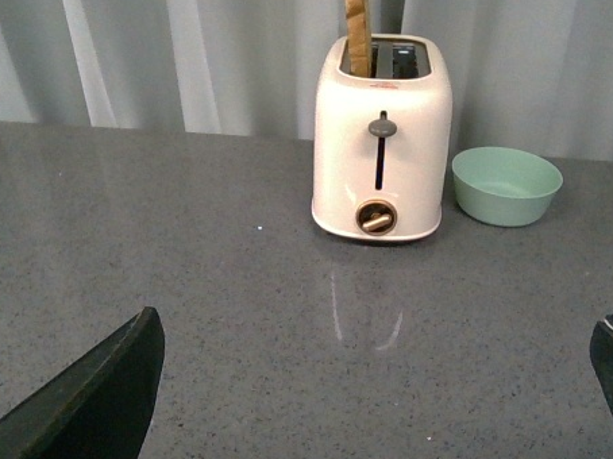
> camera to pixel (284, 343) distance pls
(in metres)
0.436 meters.
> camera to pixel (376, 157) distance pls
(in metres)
0.479 meters.
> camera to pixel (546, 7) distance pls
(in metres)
0.622 meters.
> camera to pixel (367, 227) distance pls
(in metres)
0.511 meters.
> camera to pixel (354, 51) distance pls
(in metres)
0.511 meters.
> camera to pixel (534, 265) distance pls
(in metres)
0.519 meters.
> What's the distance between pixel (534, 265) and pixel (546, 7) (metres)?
0.323 meters.
